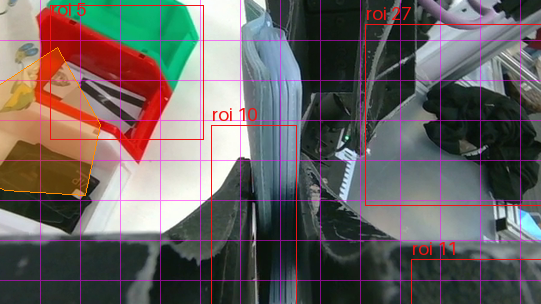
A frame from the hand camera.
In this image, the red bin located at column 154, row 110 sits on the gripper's left.
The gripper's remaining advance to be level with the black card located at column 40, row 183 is 12.4 cm.
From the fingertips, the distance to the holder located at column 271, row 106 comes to 5.1 cm.
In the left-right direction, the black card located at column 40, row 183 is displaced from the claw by 26.5 cm to the left.
